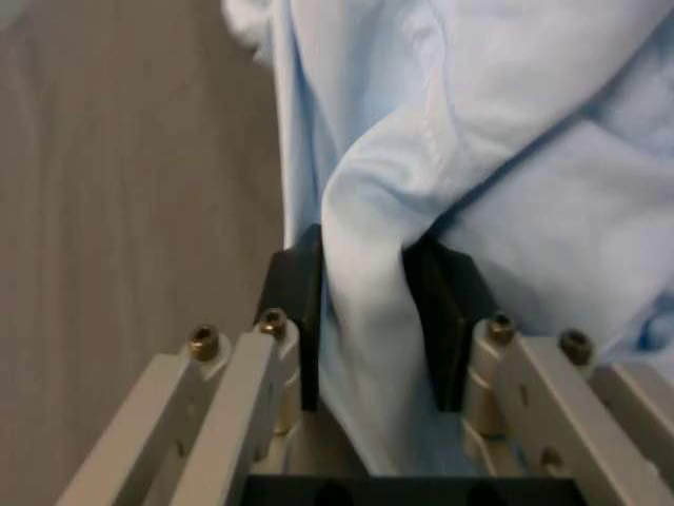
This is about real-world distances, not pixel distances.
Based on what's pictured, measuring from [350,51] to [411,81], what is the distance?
0.086ft

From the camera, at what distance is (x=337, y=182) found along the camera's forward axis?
124 millimetres

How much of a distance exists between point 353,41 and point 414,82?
1.07 inches

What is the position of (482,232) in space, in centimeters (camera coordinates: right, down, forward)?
(5.5, -0.6, 12.6)

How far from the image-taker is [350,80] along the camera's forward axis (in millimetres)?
139

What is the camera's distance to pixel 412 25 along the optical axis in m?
0.134

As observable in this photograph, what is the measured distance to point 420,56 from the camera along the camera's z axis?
0.133 metres

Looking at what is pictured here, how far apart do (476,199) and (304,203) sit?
0.218 ft

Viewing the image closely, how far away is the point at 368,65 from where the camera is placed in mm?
140

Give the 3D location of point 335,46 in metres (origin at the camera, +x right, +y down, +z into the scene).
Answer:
(0.001, -0.062, 0.135)

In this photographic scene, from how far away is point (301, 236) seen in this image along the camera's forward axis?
0.137m

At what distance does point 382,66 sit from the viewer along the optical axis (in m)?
0.140

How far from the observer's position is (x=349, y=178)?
0.123 metres

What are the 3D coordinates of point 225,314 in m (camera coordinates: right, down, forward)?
(-0.051, 0.021, 0.162)

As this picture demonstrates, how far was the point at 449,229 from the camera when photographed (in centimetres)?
13.1
